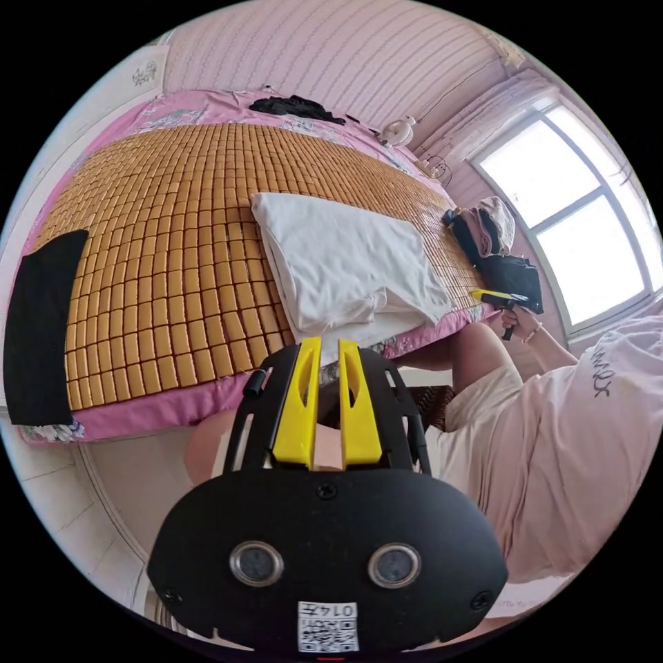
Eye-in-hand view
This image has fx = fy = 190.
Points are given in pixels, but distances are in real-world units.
Now find how far point (280, 298) is from point (379, 173).
=> Approximately 74.7 cm.
How far into the scene is point (320, 171), counting from the camera?
=> About 43.0 cm from the camera.
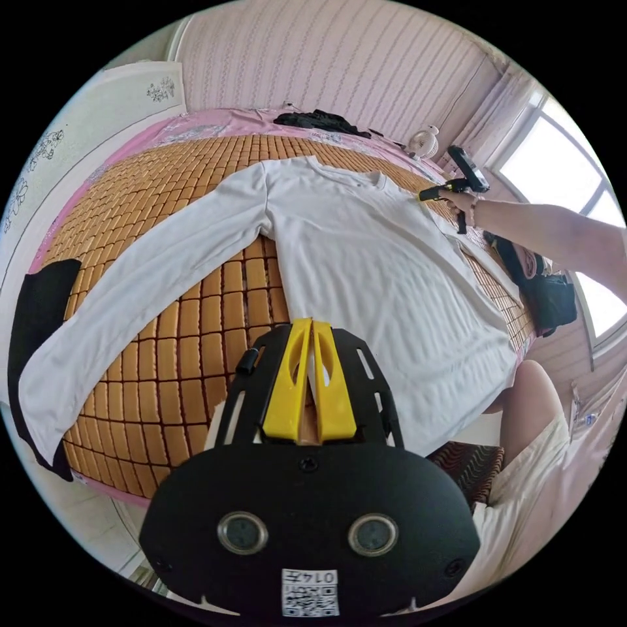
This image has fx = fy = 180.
Now find how far point (349, 210) is from point (479, 294).
=> Approximately 33.3 cm.
How far into the scene is point (349, 210), counting from the camera?
=> About 28.3 cm from the camera.
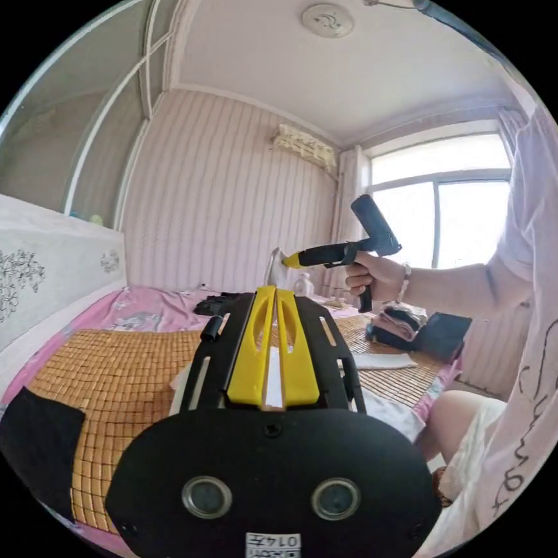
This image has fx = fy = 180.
Now find how far point (216, 190) is from point (433, 236).
=> Approximately 240.7 cm.
How far into the scene is point (194, 321), counting from the camera?
=> About 94.9 cm from the camera.
